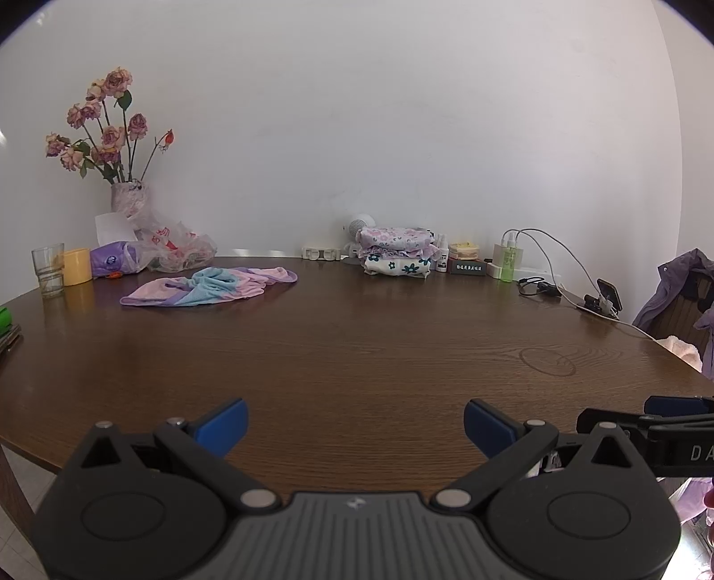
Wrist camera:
* **pixel 305,118 depth value:** 78 centimetres
* **pixel 549,83 depth from viewpoint:** 70 centimetres
* **camera-to-pixel 420,453 distance:** 22 centimetres
